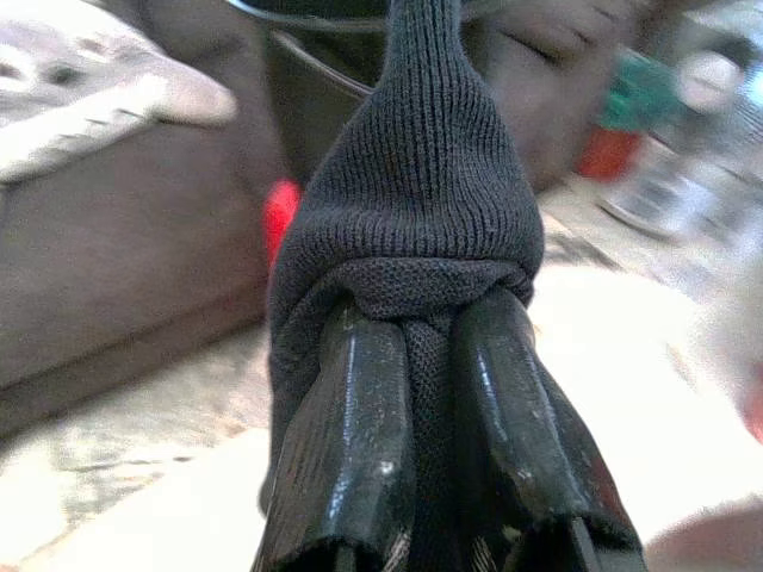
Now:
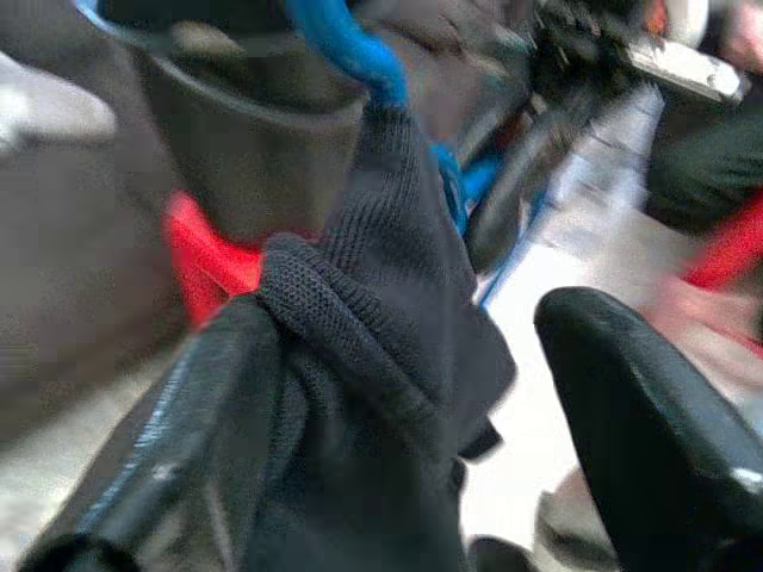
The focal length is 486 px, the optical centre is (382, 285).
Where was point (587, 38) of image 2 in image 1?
out of view
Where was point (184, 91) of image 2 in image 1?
[298, 68]
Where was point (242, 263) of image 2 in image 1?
hidden
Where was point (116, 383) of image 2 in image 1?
[199, 355]
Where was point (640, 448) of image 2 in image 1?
on the gripper
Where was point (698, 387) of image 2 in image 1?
on the gripper
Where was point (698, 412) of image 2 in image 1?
on the gripper
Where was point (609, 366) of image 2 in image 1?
on the gripper
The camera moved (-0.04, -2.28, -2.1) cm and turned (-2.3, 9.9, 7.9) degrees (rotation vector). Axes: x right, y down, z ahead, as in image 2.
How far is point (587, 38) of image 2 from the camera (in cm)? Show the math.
Same point in image 1: out of view, so can't triangulate
Depth ≈ 18.4 cm
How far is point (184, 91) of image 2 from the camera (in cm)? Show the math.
Same point in image 1: (298, 68)
Lens distortion: small
Corrected for the turn = (298, 68) rotated by (2.3, -9.9, -7.9) degrees = (172, 53)
Shift in y = 53 - 91 = -38 px
Pixels from centre = 53 - 285 = -232 px
Depth = (focal length × move down - pixels from centre × move ahead) / shift = (486 × (-2.28) - (-232) × (-2.1)) / (-38) = (-1108.08 - 487.2) / (-38) = -1595.28 / (-38) = 42.0 cm
